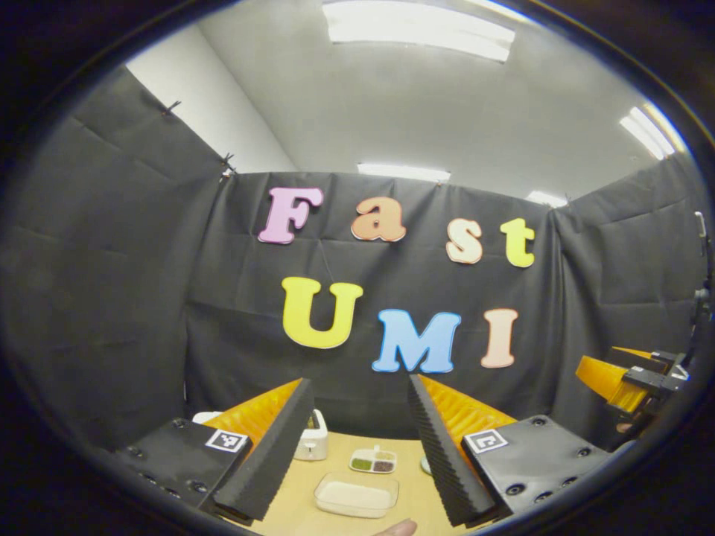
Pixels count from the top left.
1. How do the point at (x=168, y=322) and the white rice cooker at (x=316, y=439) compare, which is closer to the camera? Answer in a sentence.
Depth-wise, of the point at (x=168, y=322) and the white rice cooker at (x=316, y=439), the nearer is the white rice cooker at (x=316, y=439).
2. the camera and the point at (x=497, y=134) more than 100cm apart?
Yes
